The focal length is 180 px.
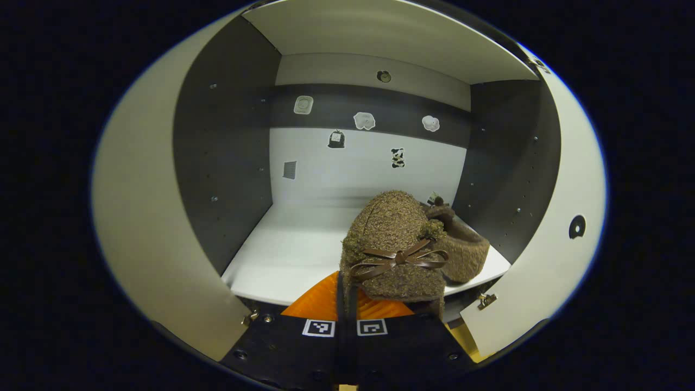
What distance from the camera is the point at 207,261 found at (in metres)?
0.125

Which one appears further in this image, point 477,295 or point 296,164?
point 296,164

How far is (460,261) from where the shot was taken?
0.166 metres

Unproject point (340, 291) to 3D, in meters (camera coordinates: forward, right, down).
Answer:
(0.105, -0.005, 0.073)

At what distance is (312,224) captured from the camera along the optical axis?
1.079 ft

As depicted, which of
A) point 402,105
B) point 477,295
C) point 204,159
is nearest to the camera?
point 204,159

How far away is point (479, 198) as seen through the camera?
327 mm

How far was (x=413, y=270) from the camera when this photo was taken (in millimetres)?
107

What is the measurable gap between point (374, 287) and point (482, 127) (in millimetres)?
454

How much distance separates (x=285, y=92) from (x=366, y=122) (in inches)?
7.80

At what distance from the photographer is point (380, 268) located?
0.366 ft

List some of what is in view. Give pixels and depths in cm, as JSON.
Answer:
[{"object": "brown fuzzy shoe", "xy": [394, 239], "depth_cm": 13.5}]

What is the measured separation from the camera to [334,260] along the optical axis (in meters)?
0.230

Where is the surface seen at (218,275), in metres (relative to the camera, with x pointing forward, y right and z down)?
(0.137, -0.145, 0.098)

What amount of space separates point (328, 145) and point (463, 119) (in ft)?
1.187

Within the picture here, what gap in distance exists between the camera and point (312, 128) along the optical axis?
0.342m

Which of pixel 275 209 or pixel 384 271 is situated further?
pixel 275 209

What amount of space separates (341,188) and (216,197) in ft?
0.924
